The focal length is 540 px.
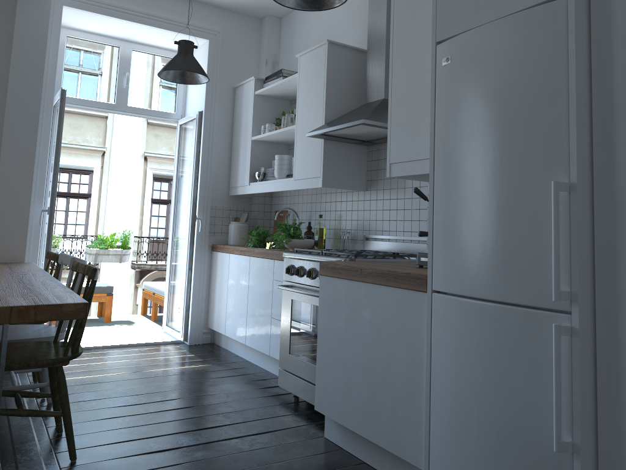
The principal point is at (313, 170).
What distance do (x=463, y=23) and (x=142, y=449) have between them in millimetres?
2330

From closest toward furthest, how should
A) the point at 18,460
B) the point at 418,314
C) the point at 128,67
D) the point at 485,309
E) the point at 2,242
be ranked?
the point at 485,309, the point at 418,314, the point at 18,460, the point at 2,242, the point at 128,67

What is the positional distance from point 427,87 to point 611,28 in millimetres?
1087

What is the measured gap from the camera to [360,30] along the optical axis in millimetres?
4133

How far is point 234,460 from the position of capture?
7.86ft

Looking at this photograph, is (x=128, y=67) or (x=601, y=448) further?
(x=128, y=67)

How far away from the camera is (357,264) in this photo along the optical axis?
2.62m

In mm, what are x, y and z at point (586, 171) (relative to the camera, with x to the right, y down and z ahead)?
(843, 3, 1658)

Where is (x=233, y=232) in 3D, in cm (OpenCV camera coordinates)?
(-71, 56, 483)

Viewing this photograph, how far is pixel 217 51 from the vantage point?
5.05 meters

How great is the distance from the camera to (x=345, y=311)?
2.56 meters

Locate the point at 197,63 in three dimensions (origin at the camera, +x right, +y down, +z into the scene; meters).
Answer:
(-0.86, -0.80, 4.03)

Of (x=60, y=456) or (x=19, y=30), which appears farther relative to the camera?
(x=19, y=30)

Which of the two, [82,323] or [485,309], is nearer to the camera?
[485,309]

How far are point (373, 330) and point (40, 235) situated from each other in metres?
2.96

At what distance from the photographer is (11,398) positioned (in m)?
3.09

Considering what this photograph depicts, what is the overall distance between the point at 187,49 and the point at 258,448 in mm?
2760

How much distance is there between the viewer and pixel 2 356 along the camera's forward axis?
200cm

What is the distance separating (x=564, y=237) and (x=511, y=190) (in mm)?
230

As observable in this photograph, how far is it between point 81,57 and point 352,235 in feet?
87.4

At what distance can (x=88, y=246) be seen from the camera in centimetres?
579

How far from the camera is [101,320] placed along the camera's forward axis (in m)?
5.68

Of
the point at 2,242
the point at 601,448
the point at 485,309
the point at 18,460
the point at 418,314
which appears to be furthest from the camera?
the point at 2,242
